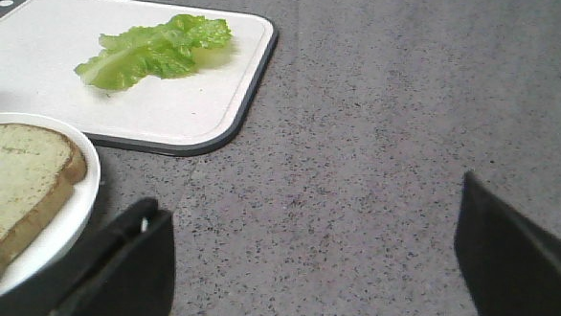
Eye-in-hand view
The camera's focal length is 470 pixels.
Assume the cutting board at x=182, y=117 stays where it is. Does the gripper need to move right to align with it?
No.

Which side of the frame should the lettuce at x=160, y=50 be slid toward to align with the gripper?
Right.

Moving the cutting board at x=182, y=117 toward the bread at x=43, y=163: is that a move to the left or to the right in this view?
Left.

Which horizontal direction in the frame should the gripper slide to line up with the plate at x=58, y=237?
Left.

